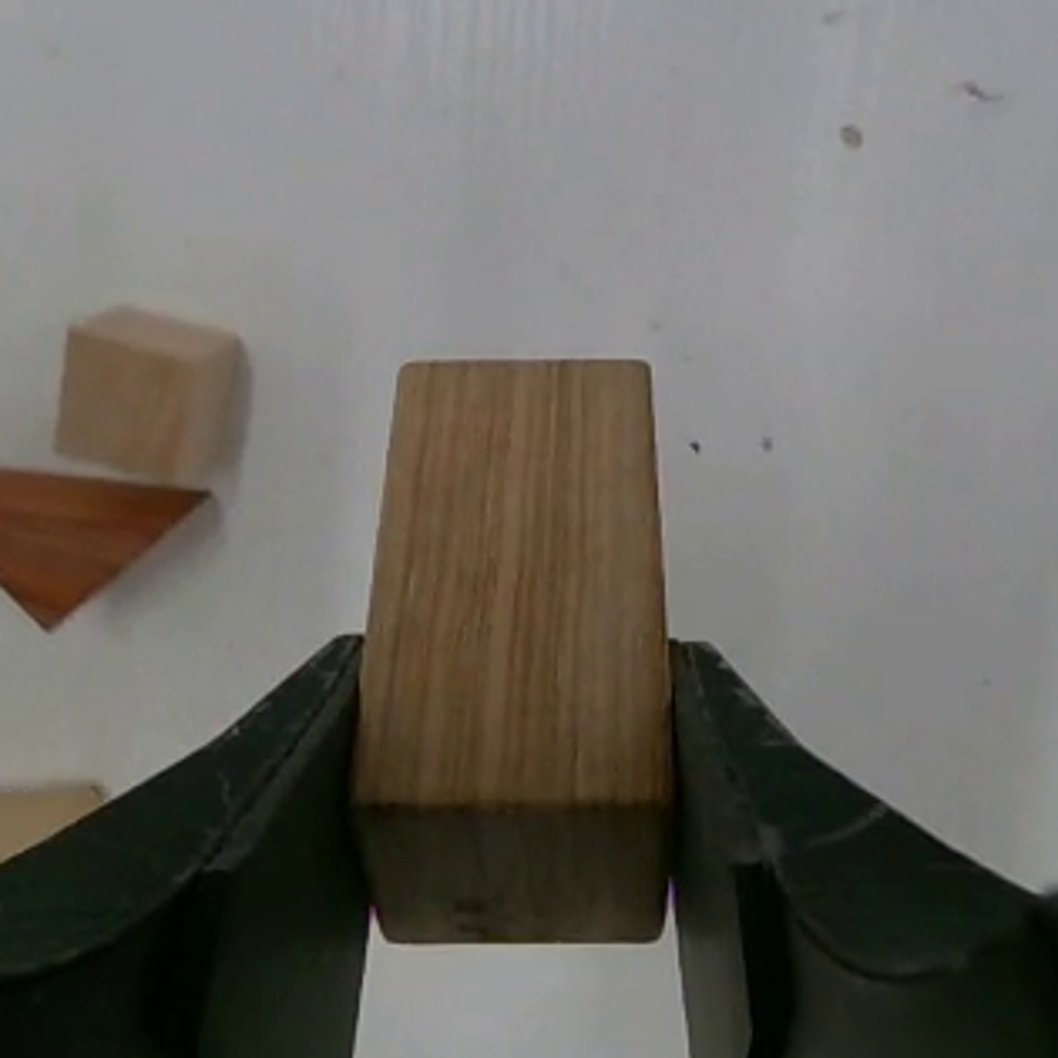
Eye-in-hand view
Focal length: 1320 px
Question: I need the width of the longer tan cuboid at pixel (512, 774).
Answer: Around 1.1 inches, I'd say.

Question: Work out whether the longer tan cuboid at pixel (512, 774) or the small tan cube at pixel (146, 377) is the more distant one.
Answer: The small tan cube lies farther out.

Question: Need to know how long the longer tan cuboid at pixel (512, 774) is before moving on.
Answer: It's about 2.5 inches long.

